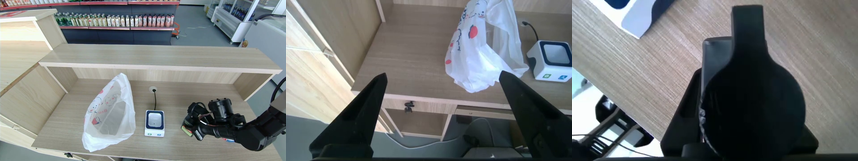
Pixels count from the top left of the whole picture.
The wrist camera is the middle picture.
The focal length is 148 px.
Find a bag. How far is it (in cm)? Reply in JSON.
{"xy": [482, 49], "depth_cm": 30.2}
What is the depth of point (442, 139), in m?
0.994
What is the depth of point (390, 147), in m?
1.027
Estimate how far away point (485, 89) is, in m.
0.442
